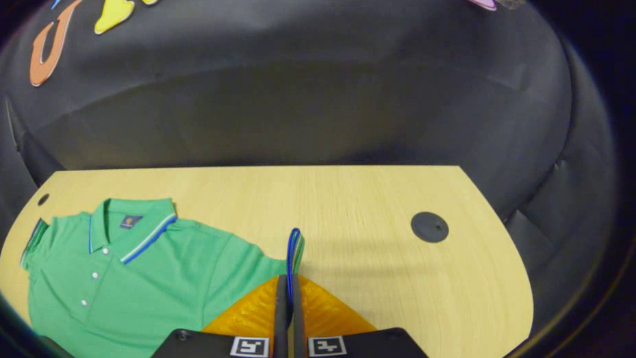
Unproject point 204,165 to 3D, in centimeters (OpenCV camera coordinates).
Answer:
(-20.5, -2.9, 35.9)

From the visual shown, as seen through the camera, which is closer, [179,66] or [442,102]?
[179,66]

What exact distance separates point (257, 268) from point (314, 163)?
0.222 metres

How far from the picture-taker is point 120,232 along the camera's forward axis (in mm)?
206

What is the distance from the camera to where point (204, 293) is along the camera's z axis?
167 mm

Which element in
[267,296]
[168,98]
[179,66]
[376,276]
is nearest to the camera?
[267,296]

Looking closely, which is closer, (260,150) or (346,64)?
(346,64)

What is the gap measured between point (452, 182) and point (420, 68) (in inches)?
8.49

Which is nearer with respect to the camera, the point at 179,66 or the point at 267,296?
the point at 267,296

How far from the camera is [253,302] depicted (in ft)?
0.319

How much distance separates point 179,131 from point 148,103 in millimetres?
82

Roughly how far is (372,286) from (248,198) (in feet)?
0.671

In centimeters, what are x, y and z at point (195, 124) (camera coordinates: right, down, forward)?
(-19.2, -10.1, 29.9)

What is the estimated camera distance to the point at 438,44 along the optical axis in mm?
212

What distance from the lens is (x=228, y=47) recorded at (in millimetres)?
220

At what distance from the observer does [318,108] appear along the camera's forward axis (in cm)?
29.6

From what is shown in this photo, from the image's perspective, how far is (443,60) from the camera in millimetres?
229

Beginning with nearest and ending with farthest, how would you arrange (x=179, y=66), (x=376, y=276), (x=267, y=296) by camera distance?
(x=267, y=296) < (x=376, y=276) < (x=179, y=66)

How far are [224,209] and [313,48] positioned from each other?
26.8 centimetres

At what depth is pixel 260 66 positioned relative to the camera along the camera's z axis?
0.245m

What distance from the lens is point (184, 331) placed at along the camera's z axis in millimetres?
53

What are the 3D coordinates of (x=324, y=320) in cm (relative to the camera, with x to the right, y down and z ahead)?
(0.6, 7.6, 8.4)

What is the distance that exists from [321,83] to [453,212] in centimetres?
27.5
